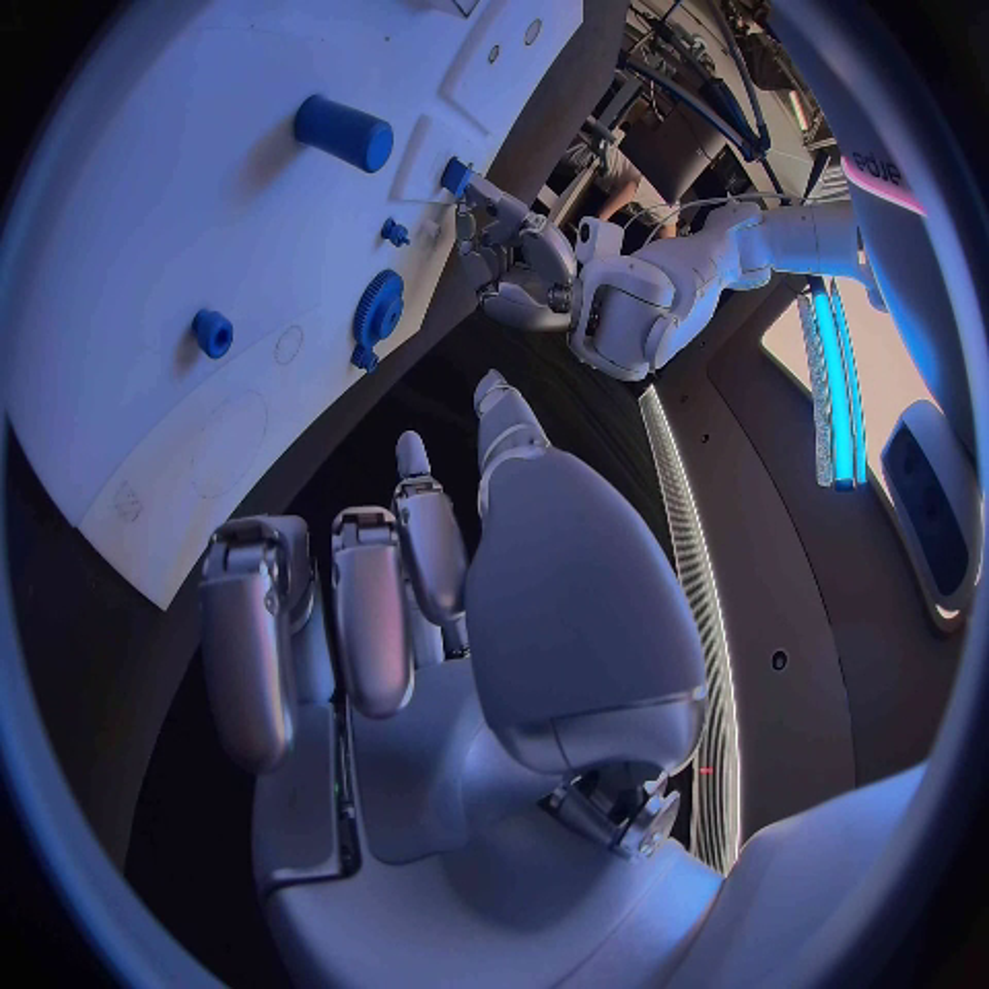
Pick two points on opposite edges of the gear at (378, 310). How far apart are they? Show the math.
Physical size ~ 7.5 cm
Opposite edges: (352, 364), (396, 275)
Apparent size = sqrt((396 - 352)**2 + (364 - 275)**2) = 99 px
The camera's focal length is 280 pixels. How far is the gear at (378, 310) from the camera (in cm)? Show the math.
Depth = focal length * physical size / apparent size = 280 * 7.5 / 99 = 21.2 cm
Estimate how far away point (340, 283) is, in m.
0.15
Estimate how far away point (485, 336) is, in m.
1.26
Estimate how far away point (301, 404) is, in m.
0.19
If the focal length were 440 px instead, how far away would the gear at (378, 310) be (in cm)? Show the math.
Depth = focal length * physical size / apparent size = 440 * 7.5 / 99 = 33.3 cm
